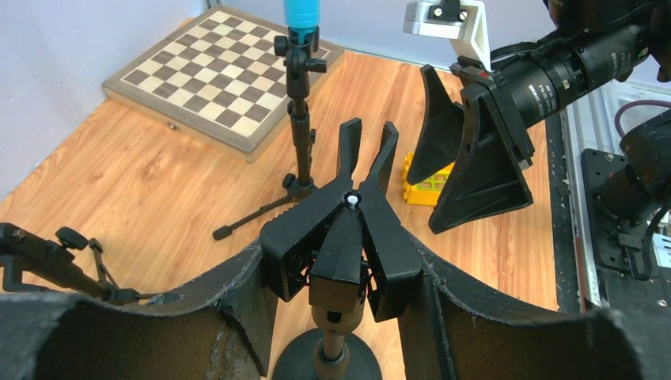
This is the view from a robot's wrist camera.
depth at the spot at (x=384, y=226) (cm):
10
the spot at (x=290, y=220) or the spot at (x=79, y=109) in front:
spot at (x=290, y=220)
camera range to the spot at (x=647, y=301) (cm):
40
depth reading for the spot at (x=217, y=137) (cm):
49
